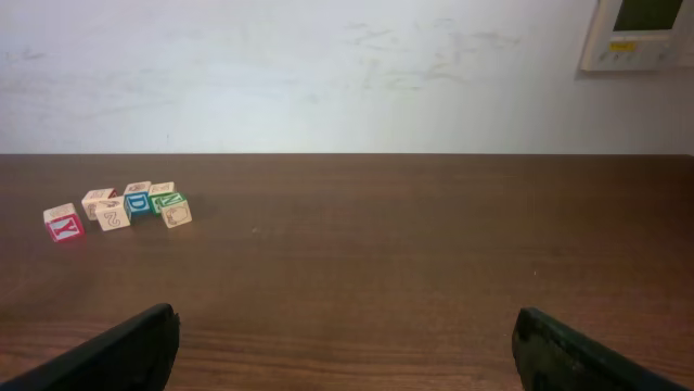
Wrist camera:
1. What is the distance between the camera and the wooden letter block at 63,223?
0.412 metres
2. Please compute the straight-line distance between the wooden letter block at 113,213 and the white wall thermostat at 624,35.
0.726 metres
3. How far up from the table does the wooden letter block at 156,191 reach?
0.031 metres
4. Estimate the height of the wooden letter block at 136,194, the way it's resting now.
0.031 metres
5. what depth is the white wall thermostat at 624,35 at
0.493 metres
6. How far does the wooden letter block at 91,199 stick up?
0.032 metres
